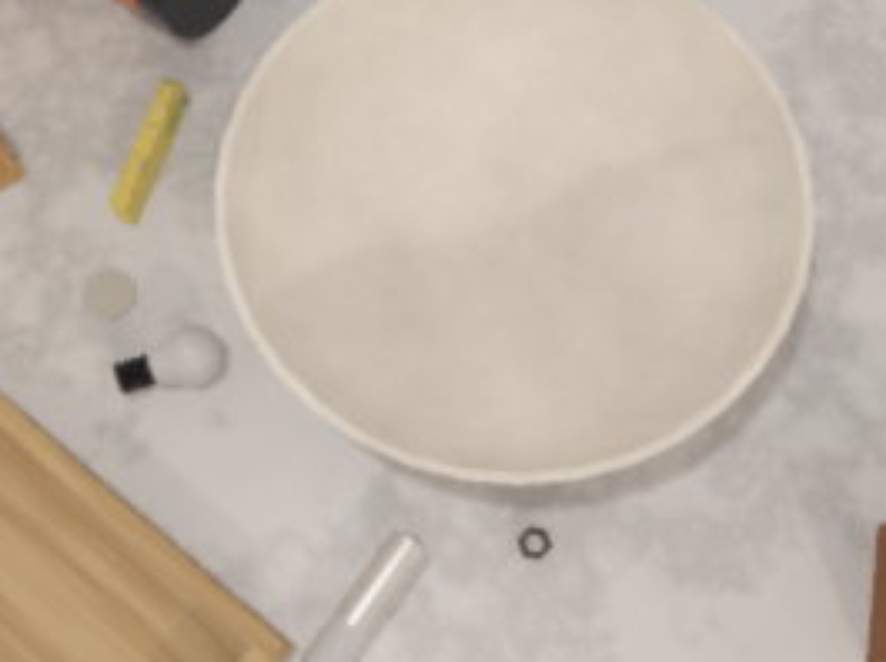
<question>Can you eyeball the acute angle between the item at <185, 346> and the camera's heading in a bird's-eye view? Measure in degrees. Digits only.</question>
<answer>71</answer>
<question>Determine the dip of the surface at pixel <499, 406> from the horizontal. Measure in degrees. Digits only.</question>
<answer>33</answer>
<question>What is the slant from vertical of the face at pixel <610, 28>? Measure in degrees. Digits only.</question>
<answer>29</answer>
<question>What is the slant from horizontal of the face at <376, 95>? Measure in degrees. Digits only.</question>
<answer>46</answer>
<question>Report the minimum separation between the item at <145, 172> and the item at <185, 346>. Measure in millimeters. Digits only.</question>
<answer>47</answer>
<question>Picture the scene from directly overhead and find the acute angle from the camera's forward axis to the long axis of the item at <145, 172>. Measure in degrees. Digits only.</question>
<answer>18</answer>
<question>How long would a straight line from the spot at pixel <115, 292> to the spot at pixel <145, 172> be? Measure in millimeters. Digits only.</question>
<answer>44</answer>
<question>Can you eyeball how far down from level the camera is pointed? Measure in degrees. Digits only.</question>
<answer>71</answer>
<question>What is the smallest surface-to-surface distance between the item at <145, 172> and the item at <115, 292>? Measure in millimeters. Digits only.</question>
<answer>18</answer>
